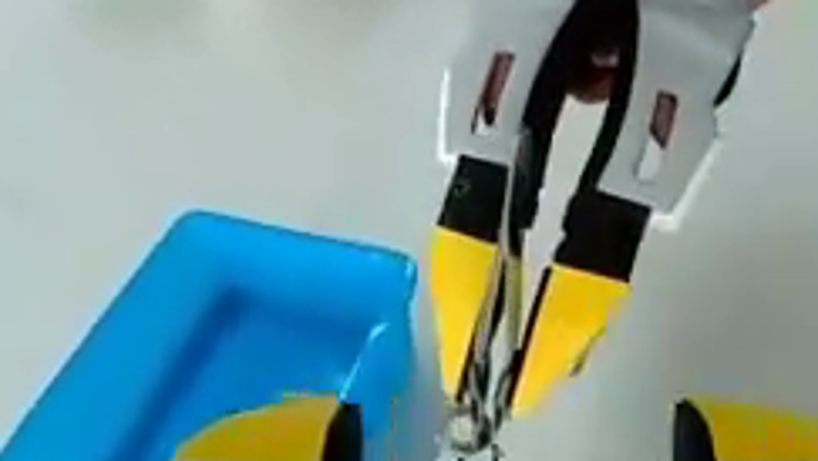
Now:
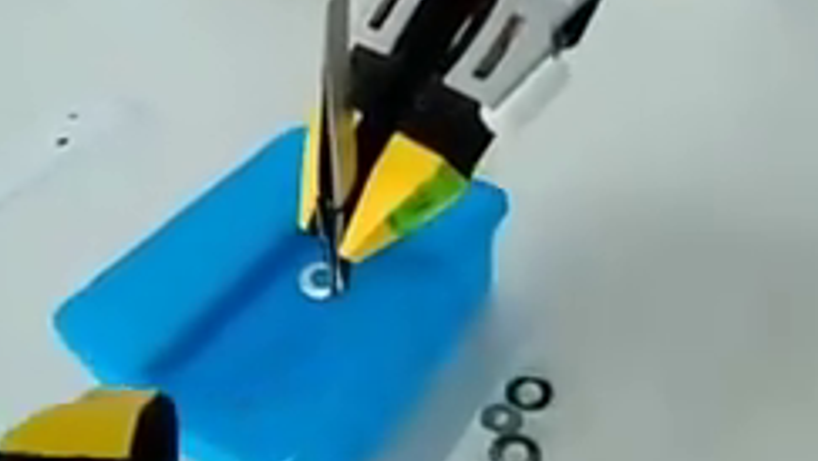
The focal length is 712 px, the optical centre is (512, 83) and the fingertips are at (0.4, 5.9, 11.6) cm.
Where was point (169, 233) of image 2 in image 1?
[89, 349]
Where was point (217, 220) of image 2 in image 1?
[127, 332]
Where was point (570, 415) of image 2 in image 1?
out of view
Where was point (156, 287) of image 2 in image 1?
[85, 414]
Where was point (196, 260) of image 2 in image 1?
[116, 377]
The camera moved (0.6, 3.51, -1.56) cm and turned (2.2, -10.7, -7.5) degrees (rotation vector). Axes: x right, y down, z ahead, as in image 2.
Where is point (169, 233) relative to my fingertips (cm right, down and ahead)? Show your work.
Match in image 1: (89, 349)
Lens distortion: too large to triangulate
Depth by eye ≈ 27.3 cm
Right of the camera ≈ -14.6 cm
Down from the camera ≈ 6.4 cm
From the fingertips = (right, down, depth) − fingertips = (-14.6, 6.4, 27.3) − (0.4, 5.9, 11.6) = (-15.0, 0.5, 15.7) cm
Between the fingers? no
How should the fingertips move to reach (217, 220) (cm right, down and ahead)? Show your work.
Match in image 1: (127, 332)
Lens distortion: too large to triangulate
Depth by eye ≈ 29.8 cm
Right of the camera ≈ -13.3 cm
Down from the camera ≈ 6.2 cm
From the fingertips = (right, down, depth) − fingertips = (-13.3, 6.2, 29.8) − (0.4, 5.9, 11.6) = (-13.7, 0.3, 18.2) cm
Between the fingers? no
